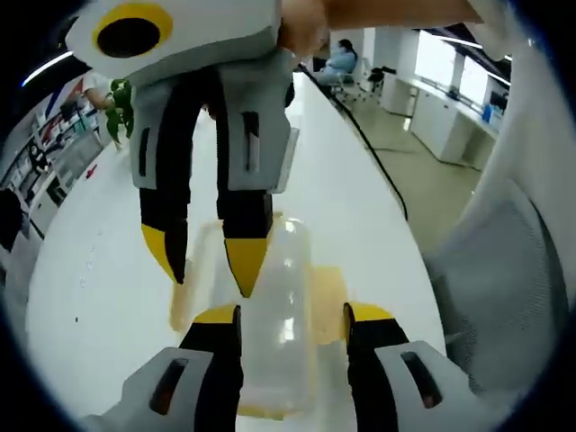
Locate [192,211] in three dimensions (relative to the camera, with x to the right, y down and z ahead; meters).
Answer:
(-0.166, -0.008, 0.286)

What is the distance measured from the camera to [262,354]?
15.8 cm

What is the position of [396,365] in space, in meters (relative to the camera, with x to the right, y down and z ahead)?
(0.036, 0.051, 0.043)

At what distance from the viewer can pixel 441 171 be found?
5.730ft

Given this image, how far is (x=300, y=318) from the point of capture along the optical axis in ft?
0.606

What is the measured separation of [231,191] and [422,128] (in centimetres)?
298.1

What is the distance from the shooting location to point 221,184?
8.2 centimetres

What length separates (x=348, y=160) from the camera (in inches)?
14.66

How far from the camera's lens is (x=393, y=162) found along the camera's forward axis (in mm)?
1785

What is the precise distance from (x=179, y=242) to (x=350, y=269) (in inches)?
7.49

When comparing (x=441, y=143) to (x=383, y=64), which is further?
(x=383, y=64)

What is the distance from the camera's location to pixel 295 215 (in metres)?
0.278

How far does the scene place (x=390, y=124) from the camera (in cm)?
248.8

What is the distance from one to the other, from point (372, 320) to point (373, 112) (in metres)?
3.595

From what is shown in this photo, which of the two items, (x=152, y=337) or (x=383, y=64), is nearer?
(x=152, y=337)

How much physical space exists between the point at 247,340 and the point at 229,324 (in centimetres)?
12.3
